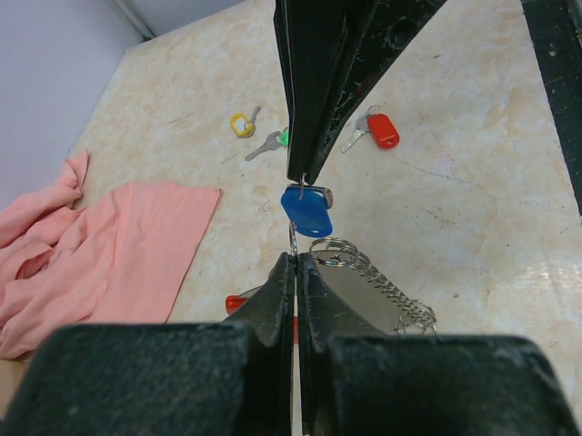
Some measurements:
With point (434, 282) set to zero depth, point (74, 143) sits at 37.6 centimeters.
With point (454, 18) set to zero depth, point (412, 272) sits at -11.4 centimeters.
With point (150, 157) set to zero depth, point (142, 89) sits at 11.9 centimeters.
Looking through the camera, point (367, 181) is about 33.8 centimeters away.
